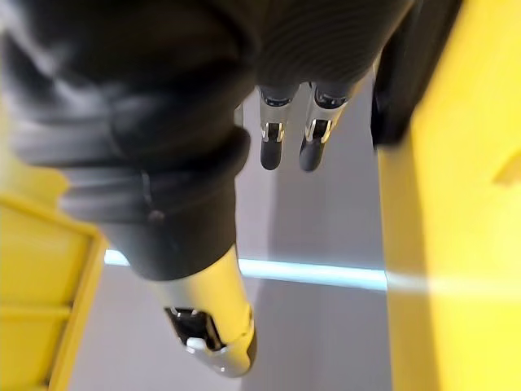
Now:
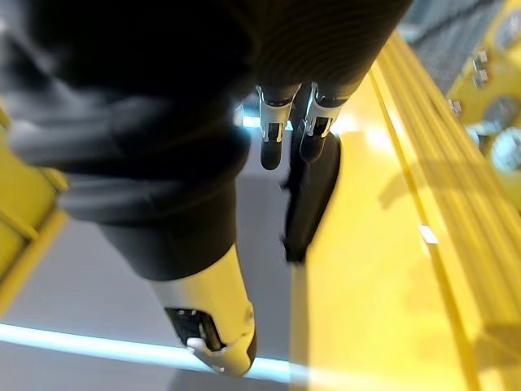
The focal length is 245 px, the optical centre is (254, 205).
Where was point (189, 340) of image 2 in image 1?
on the gripper
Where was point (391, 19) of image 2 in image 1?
on the gripper
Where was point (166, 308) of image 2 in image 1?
on the gripper
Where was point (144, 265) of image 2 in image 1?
on the gripper
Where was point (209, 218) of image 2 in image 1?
on the gripper
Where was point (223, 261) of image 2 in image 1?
on the gripper
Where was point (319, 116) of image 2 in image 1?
on the gripper
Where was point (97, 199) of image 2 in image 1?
on the gripper
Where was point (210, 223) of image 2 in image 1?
on the gripper
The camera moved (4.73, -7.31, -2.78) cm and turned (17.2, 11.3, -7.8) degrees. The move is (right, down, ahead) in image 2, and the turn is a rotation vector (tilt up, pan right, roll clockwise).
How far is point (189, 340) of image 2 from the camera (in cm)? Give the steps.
In image 1: it moves with the camera, so can't triangulate
Depth by eye ~ 9.3 cm
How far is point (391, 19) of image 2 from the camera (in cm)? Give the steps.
In image 1: it moves with the camera, so can't triangulate
Depth by eye ~ 6.4 cm
